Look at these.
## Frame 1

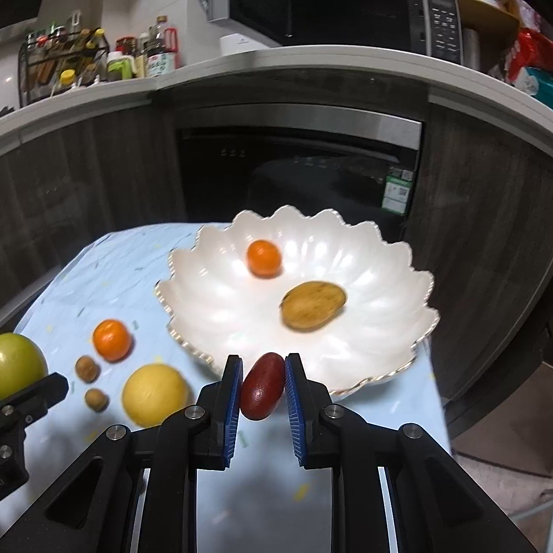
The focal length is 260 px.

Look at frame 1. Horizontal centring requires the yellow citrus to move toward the right.
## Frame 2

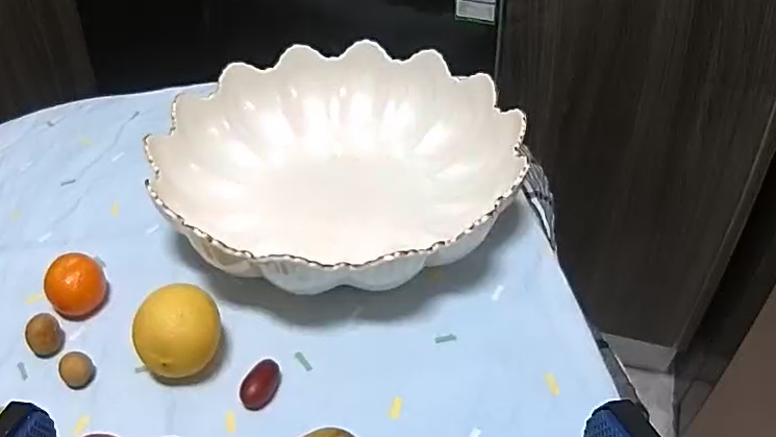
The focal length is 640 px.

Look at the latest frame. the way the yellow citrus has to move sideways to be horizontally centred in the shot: right.
